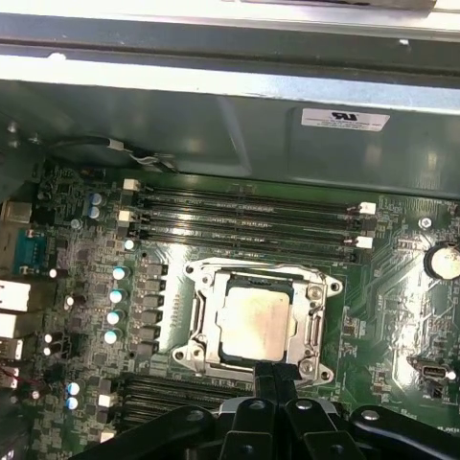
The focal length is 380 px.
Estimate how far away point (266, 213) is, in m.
0.25
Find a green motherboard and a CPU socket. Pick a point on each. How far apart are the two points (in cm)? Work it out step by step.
Green motherboard: pixel (403, 334), depth ~ 24.0 cm
CPU socket: pixel (257, 310), depth ~ 24.0 cm
Gap across the image ~ 9.4 cm
Depth gap = 24.0 - 24.0 = 0.0 cm
Straight-line distance = sqrt(gap across the image**2 + depth gap**2) = sqrt(9.4**2 + 0.0**2) = 9.4 cm
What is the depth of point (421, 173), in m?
0.20
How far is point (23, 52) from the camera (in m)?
0.11
